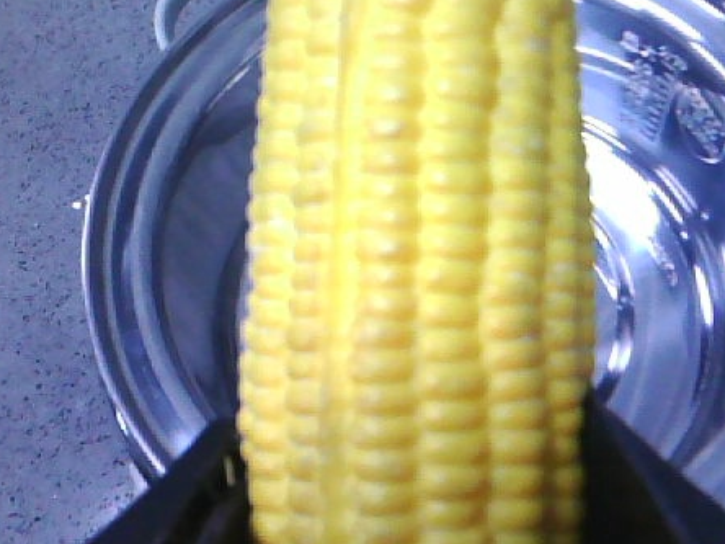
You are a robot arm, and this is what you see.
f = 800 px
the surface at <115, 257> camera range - 10.2 in
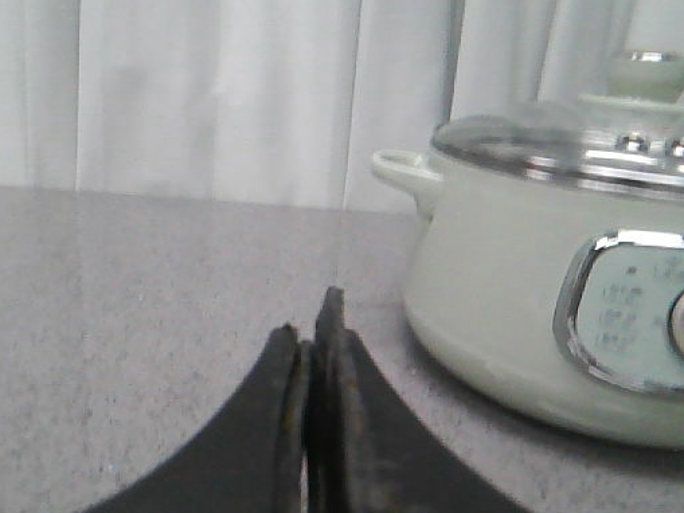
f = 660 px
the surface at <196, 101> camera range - 29.3 in
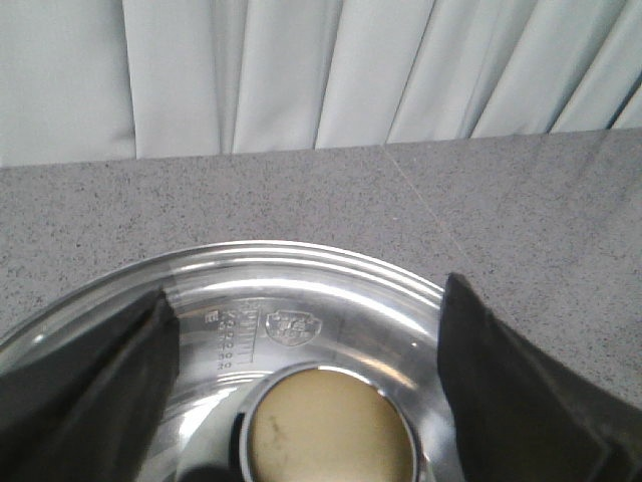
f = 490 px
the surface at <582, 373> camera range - 15.1 in
